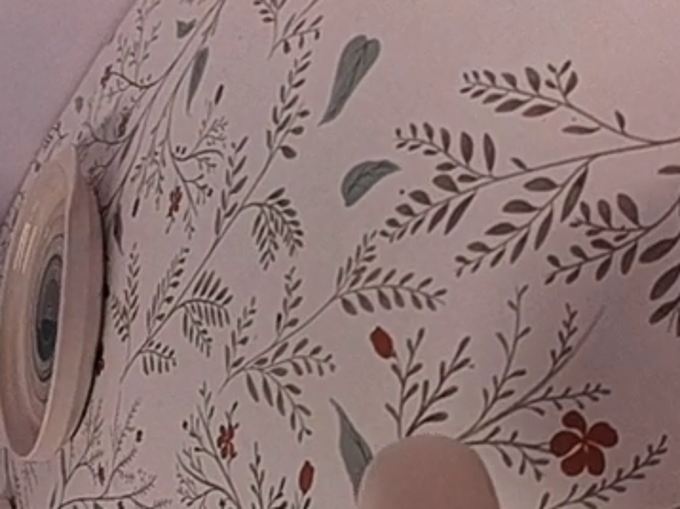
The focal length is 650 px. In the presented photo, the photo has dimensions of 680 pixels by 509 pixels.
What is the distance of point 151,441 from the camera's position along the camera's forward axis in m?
0.271

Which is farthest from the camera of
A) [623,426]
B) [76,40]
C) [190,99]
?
[76,40]

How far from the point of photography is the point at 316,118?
0.692 ft

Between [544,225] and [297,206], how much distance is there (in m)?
0.093

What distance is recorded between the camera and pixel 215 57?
0.281 m

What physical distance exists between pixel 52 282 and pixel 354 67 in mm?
278

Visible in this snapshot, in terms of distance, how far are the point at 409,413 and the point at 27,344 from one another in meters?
0.361

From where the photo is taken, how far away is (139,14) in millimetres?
387

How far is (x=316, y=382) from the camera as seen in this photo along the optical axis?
0.618 feet

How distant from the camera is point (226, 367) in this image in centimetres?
22.7

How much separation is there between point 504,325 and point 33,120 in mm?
486

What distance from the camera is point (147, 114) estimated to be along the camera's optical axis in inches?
13.10

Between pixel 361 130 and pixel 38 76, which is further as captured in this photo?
pixel 38 76

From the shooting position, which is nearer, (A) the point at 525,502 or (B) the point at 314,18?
(A) the point at 525,502

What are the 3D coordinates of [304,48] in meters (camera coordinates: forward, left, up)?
(0.225, 0.014, 0.074)

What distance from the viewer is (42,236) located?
433 millimetres

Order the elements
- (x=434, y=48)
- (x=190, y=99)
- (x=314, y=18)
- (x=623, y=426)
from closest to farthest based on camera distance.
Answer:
(x=623, y=426)
(x=434, y=48)
(x=314, y=18)
(x=190, y=99)

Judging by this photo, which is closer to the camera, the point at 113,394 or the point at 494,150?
the point at 494,150

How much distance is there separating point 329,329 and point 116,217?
19.9cm

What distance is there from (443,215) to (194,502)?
0.500 ft

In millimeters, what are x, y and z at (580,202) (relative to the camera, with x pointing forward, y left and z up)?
(131, -51, 12)

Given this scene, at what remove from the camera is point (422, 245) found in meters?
0.165

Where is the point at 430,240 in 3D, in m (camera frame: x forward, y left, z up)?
(0.163, -0.023, 0.004)
